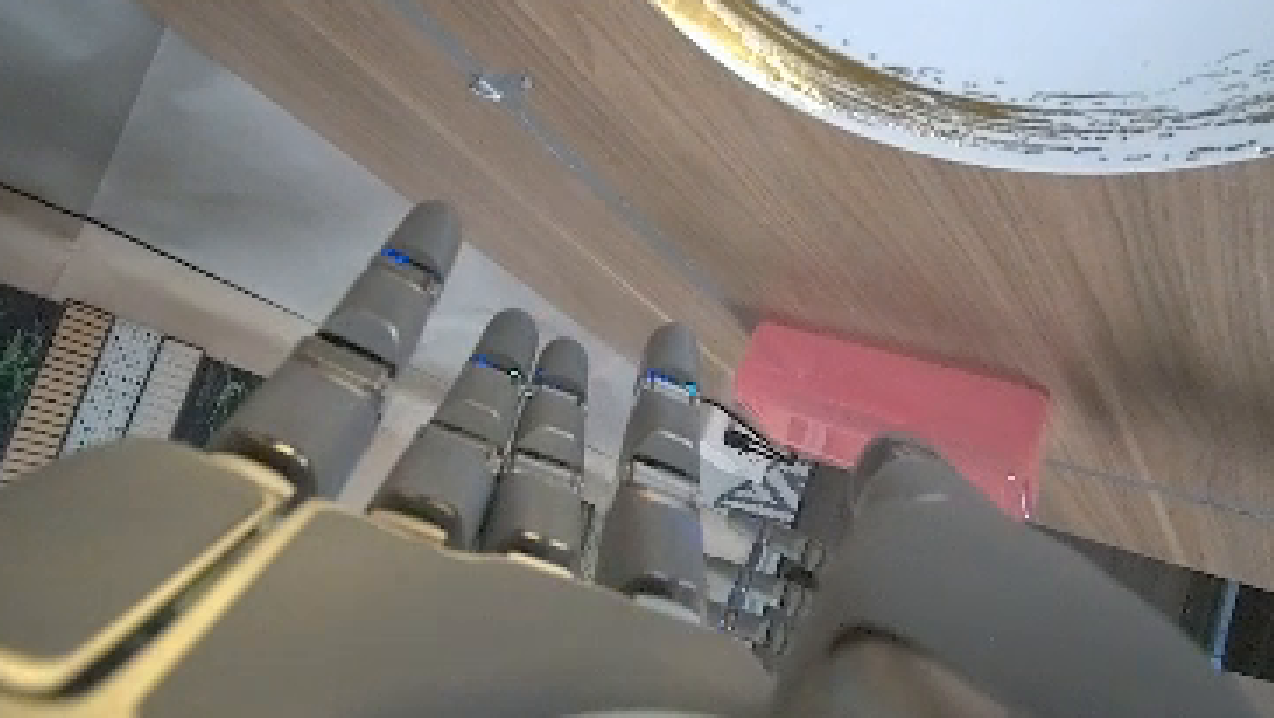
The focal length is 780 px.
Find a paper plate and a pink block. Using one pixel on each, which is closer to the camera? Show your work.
Paper plate: pixel (1163, 5), depth: about 20.9 cm
Pink block: pixel (838, 390), depth: about 53.4 cm
Comparison: 20.9 < 53.4
Closer to the camera: paper plate
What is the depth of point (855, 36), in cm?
26.6
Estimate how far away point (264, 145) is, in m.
0.609
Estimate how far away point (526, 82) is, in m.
0.403
